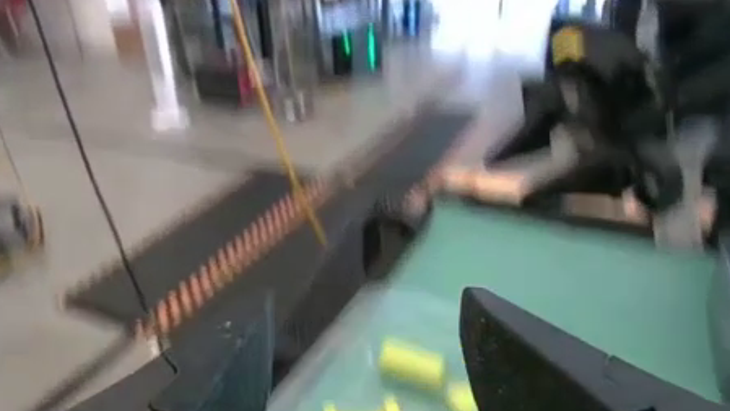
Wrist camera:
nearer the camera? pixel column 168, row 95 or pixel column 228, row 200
pixel column 228, row 200
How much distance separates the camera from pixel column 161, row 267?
about 7.2 feet
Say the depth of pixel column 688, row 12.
about 1.4 feet
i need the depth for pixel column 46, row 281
about 6.9 feet
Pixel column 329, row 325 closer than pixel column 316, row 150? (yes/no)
yes
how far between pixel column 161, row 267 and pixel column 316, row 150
about 4.7 feet
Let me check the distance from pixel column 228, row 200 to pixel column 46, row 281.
about 3.2 feet
